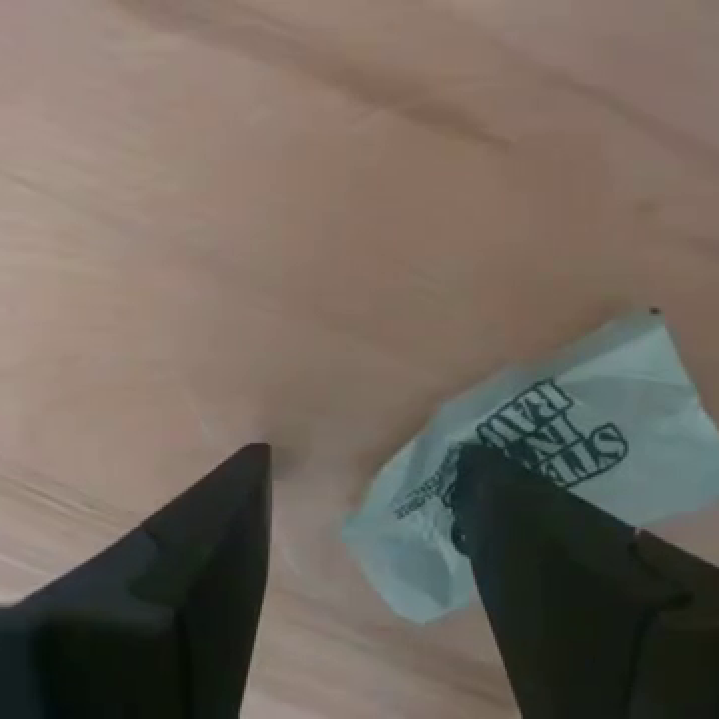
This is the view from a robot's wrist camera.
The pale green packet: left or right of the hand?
right
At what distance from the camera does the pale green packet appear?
0.100 meters
